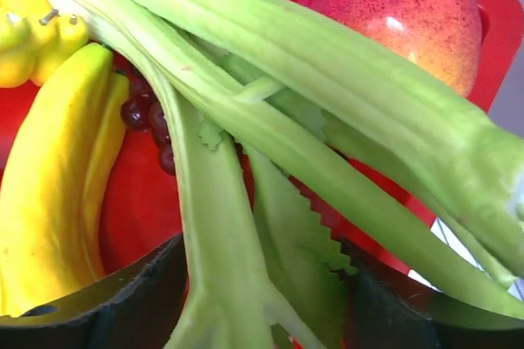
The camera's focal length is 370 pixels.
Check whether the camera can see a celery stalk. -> yes
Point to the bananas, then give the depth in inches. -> <48, 181>, 6.8 inches
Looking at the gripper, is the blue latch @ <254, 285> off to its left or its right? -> can't see any blue latch
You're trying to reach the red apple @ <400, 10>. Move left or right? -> right
